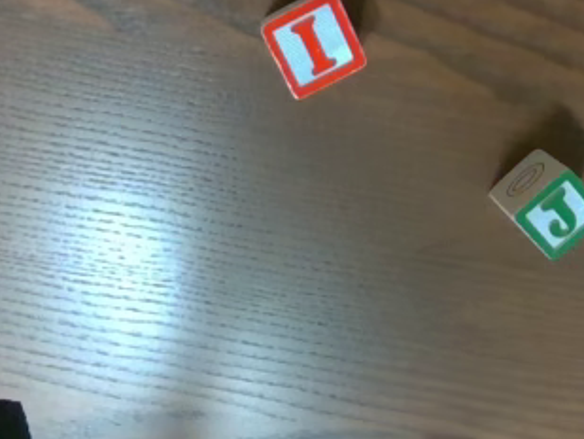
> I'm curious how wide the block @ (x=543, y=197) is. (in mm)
About 40mm, judging by the image.
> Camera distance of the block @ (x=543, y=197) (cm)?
Close to 24.8cm.
